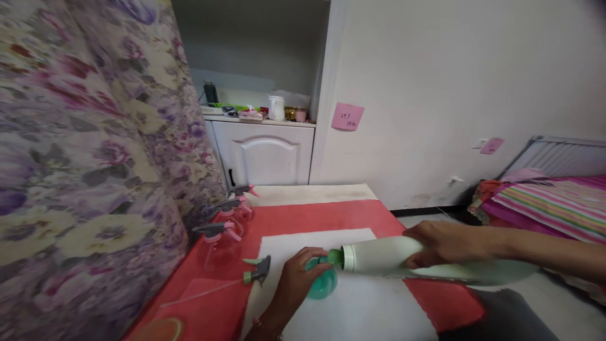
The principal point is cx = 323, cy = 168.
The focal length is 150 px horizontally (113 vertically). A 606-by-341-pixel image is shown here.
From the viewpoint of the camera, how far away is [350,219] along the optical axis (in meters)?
0.629

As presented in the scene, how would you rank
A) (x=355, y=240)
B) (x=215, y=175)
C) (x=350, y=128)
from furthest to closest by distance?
(x=350, y=128) → (x=215, y=175) → (x=355, y=240)

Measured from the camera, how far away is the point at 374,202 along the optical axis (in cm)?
76.3

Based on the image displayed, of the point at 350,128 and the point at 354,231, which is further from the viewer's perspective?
the point at 350,128

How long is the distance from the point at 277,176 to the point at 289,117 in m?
0.425

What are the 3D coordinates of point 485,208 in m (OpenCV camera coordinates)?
(1.208, 0.394, 1.147)

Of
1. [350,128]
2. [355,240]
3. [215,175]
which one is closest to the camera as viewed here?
[355,240]

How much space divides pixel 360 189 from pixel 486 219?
3.820ft

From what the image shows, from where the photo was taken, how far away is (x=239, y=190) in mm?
496

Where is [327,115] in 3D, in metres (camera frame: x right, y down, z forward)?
(0.018, -0.315, 0.684)

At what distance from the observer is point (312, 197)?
0.737 meters

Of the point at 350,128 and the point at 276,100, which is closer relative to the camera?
the point at 276,100

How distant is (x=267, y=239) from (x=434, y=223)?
0.459m

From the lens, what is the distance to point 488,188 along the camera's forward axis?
1.139m

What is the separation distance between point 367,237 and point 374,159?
56.5cm

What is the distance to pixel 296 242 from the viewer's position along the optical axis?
1.523ft

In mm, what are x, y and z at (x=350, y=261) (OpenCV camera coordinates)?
(50, 225, 284)

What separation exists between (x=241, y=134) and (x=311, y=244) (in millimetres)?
625

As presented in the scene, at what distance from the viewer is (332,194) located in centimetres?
80.1

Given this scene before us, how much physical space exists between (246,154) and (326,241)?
590 millimetres

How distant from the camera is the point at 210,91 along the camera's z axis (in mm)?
746

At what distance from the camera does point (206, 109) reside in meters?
0.623
